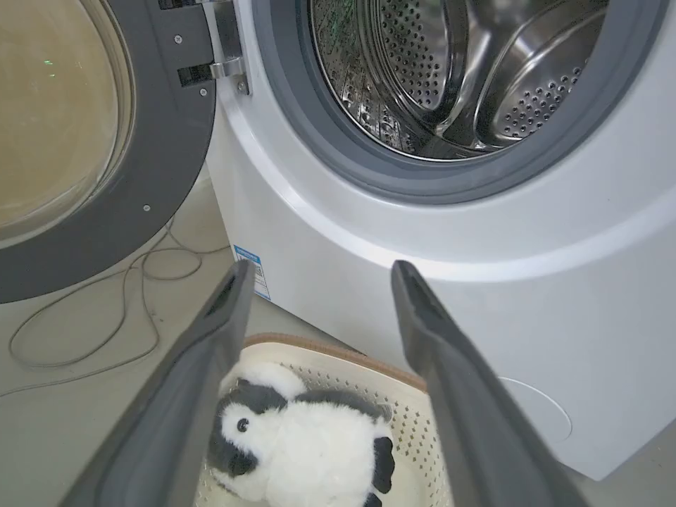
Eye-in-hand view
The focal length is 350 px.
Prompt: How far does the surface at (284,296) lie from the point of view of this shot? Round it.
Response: Its depth is about 0.60 metres.

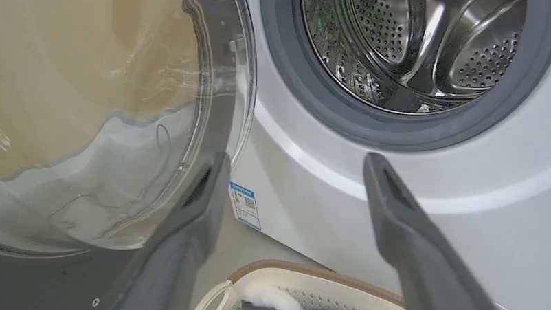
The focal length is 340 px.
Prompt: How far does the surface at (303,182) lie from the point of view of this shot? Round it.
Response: Its depth is about 0.54 metres.

